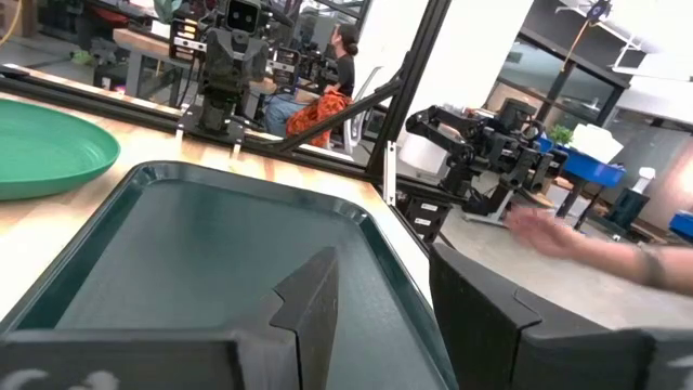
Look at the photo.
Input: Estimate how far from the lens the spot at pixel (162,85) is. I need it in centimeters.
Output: 221.3 centimeters
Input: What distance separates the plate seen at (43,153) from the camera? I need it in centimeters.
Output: 44.5 centimeters
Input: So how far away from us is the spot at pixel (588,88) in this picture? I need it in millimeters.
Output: 4518 millimeters
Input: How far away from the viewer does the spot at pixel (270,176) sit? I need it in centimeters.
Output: 65.5 centimeters
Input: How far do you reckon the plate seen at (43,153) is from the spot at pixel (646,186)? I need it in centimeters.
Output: 572.5 centimeters
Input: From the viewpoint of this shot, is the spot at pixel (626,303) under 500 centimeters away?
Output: yes
